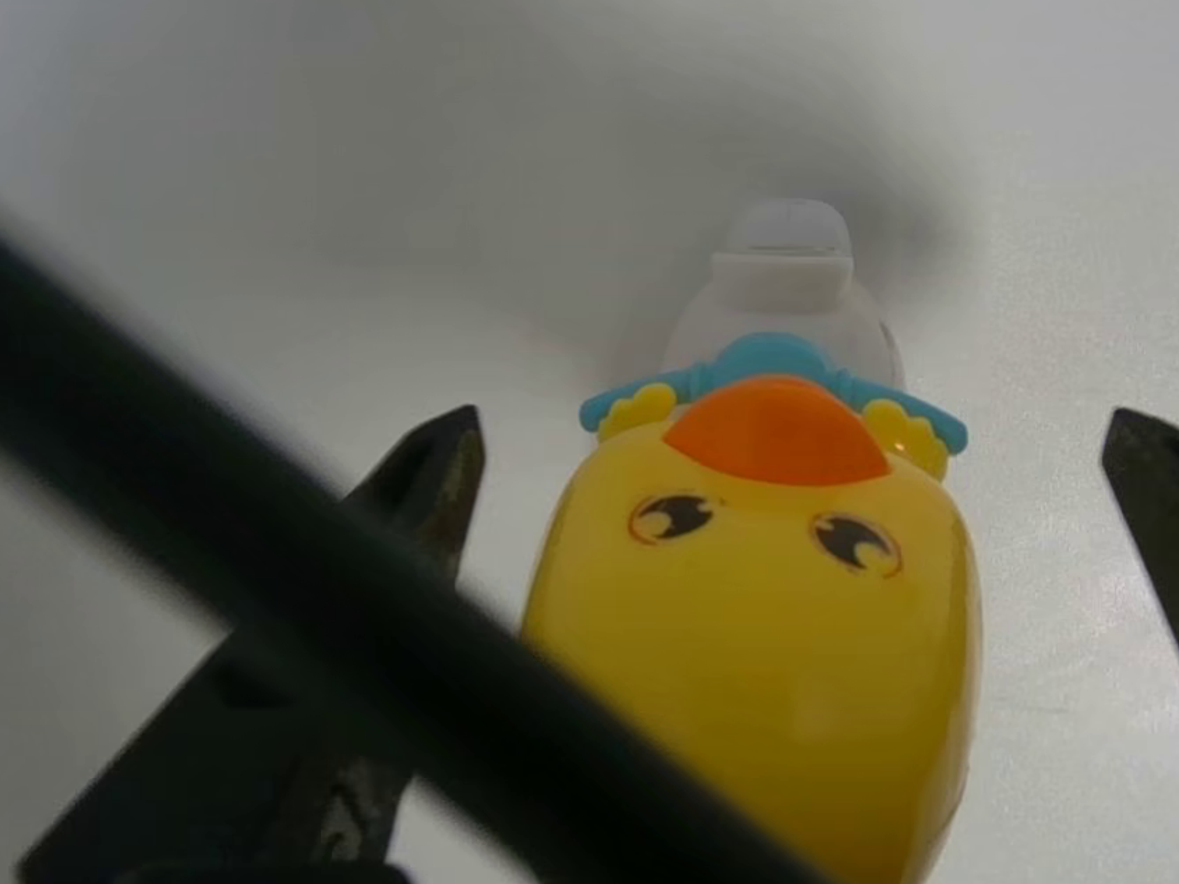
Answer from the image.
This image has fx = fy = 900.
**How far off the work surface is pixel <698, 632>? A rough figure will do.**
4 inches

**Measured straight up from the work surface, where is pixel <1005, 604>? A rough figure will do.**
0 inches

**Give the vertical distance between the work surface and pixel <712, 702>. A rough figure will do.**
5 inches

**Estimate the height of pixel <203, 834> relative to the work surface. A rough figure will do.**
5 inches

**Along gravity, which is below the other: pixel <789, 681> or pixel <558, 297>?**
pixel <558, 297>

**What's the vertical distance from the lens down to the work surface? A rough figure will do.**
7 inches

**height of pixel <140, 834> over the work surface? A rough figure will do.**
5 inches

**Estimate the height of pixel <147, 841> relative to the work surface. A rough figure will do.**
5 inches

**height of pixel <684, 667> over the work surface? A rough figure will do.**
5 inches

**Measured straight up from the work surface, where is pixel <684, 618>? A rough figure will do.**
4 inches

